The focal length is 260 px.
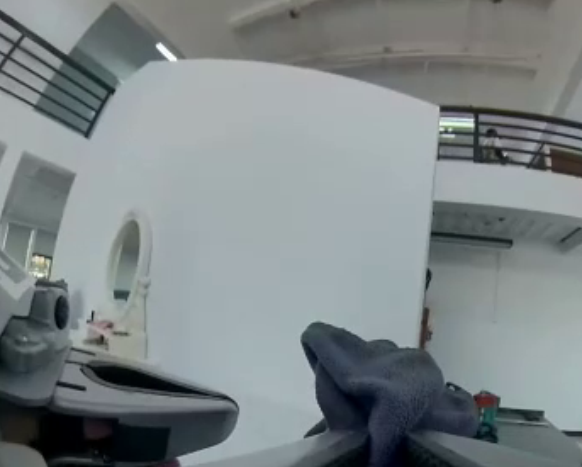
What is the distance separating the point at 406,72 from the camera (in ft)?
14.51

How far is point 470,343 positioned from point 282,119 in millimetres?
3177

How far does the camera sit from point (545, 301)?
6.916 feet

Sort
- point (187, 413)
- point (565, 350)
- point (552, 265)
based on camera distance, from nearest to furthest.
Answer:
point (187, 413), point (565, 350), point (552, 265)

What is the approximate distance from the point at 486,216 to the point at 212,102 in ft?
9.50

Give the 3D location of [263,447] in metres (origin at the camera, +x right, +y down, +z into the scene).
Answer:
(-0.115, 0.534, 0.546)

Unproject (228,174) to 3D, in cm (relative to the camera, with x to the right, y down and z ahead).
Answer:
(-30.6, -28.8, 134.3)

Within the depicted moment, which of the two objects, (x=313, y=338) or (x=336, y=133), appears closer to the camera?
(x=313, y=338)

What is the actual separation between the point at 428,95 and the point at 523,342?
4533mm

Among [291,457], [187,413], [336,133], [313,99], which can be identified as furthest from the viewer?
[313,99]

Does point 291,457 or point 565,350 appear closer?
point 291,457

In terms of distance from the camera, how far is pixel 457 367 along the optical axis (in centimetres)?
245.3

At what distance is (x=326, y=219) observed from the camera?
0.99 meters

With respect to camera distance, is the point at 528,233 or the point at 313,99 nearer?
the point at 313,99

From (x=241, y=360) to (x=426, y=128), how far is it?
117.9cm

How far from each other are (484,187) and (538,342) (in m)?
2.19

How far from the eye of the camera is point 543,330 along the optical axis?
199.4 centimetres

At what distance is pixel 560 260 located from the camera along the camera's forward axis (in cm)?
216.5

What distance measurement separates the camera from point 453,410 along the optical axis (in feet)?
0.25

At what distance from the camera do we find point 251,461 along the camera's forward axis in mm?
65

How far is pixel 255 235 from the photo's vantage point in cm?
113.7

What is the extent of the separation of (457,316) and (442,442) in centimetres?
344.7

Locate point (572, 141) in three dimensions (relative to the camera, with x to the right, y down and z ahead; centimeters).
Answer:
(297.5, -136.5, 183.1)
